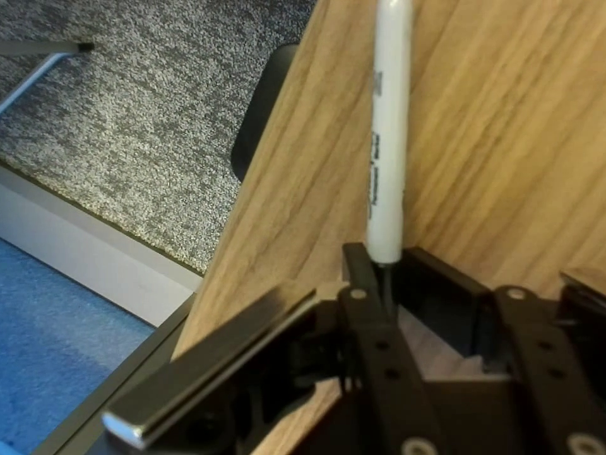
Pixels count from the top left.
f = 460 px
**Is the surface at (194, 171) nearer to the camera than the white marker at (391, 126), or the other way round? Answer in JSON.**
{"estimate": "white marker at (391, 126)"}

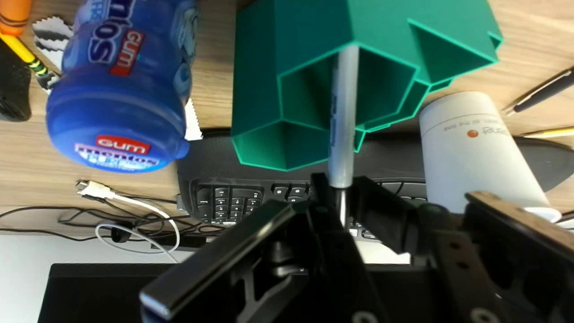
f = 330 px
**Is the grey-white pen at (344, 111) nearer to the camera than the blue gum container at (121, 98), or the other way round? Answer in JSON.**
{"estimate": "blue gum container"}

